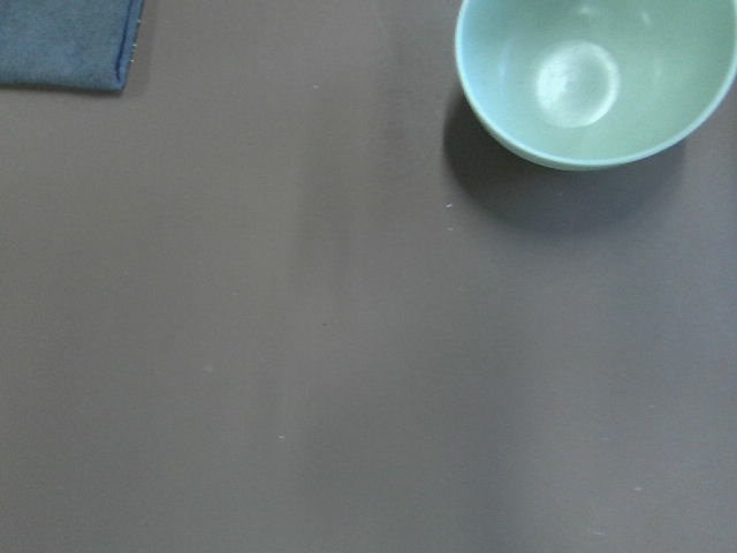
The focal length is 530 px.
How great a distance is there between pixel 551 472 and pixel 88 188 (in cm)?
35.0

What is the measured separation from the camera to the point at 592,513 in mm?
292

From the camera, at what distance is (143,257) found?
0.356m

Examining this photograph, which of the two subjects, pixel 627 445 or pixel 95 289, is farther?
pixel 95 289

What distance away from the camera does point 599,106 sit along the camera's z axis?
0.306 meters

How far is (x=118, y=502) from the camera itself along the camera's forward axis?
1.119 ft

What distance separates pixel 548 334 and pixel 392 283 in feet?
0.313

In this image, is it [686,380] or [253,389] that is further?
[253,389]

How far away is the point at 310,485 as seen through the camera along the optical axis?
1.049 ft

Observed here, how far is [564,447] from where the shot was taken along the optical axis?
0.298 meters

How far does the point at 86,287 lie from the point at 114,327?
35 mm

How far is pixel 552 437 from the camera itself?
30.0 centimetres

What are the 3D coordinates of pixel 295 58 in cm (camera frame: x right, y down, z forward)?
(-4.9, -14.3, 35.1)

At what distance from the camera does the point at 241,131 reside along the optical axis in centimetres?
35.3

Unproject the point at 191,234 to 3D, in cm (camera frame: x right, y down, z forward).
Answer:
(-11.8, -2.7, 35.1)

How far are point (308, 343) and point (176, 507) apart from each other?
0.132m

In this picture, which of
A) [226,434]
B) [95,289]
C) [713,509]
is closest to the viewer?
[713,509]

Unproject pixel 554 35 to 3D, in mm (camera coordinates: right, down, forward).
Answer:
(107, -139, 309)

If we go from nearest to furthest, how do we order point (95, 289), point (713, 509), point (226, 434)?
point (713, 509) → point (226, 434) → point (95, 289)

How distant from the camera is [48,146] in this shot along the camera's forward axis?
1.240 ft

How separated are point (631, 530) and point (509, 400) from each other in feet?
0.304

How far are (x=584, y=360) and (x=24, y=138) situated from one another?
406 millimetres

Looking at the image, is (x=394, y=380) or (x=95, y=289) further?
(x=95, y=289)
